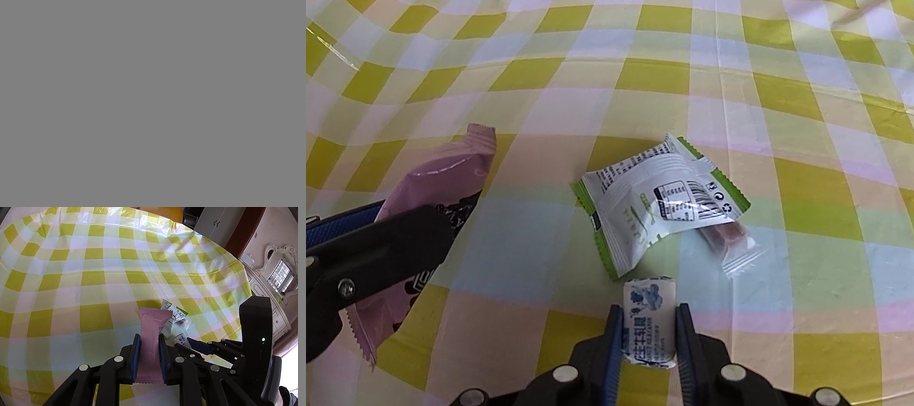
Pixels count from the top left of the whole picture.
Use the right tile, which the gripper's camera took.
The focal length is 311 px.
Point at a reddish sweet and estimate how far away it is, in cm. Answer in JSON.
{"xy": [730, 240], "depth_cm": 13.7}
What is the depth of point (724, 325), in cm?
13.0
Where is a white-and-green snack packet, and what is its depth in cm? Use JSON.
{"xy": [657, 205], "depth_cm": 12.5}
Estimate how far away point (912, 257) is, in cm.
14.9
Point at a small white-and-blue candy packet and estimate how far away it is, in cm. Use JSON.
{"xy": [649, 306], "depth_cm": 11.5}
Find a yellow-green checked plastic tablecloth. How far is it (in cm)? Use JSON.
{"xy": [804, 108], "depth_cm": 21.2}
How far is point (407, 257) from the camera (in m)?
0.065
